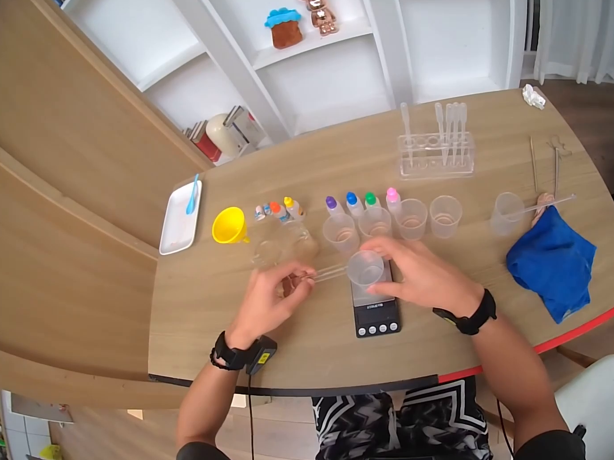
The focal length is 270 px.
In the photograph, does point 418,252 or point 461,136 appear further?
point 461,136

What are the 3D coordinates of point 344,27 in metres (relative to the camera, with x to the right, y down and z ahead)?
(0.182, -1.030, 1.097)

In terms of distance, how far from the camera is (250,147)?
170.4 centimetres

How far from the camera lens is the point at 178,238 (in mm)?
657

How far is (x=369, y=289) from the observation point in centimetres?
37.1

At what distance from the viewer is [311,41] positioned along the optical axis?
3.772 feet

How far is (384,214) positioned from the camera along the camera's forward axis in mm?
468

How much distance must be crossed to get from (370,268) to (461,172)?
270 mm

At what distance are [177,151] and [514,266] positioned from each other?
3.935 ft

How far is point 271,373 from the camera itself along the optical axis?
437 mm

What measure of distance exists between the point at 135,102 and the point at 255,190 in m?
0.731

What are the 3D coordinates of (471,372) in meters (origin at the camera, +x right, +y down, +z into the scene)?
(0.256, 0.222, 0.327)

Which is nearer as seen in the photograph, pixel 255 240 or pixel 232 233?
pixel 232 233

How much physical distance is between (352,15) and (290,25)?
1.042 feet

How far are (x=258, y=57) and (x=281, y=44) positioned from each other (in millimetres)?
155

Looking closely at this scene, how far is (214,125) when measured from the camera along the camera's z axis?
1.615 meters

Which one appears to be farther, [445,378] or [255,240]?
[255,240]

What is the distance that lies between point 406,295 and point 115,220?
0.850 meters

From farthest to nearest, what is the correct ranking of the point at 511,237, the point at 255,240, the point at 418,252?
the point at 255,240 > the point at 511,237 > the point at 418,252

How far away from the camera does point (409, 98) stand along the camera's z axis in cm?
138.8

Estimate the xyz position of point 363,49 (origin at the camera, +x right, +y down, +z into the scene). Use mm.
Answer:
(300, -977, 1221)

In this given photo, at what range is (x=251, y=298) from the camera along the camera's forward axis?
360mm

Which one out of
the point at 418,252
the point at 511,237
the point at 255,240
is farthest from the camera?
the point at 255,240
